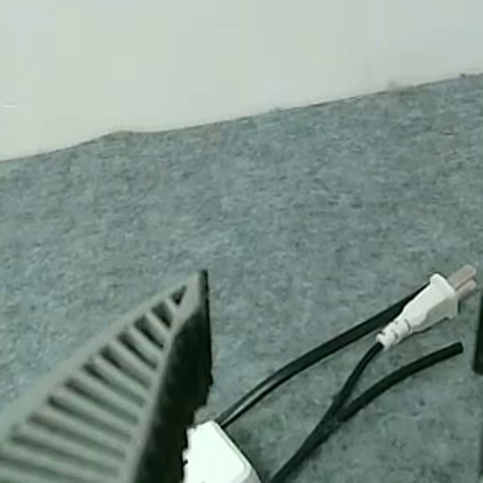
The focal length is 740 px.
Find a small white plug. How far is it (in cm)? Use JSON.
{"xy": [434, 304], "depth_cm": 31.9}
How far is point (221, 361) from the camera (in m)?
0.333
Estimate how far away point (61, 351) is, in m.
0.350
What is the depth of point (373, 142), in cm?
44.6
